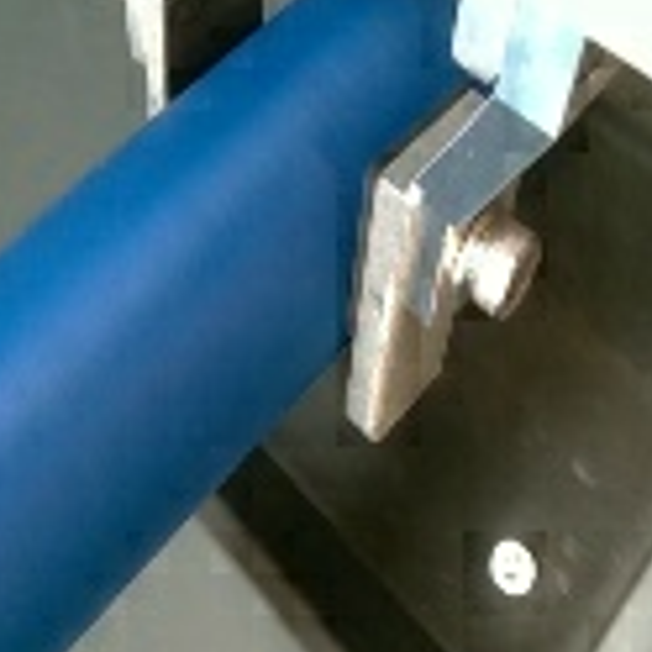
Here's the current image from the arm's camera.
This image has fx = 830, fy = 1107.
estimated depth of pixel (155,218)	12 cm
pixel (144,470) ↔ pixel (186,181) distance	3 cm
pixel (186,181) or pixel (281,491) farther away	pixel (281,491)
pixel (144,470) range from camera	11 cm
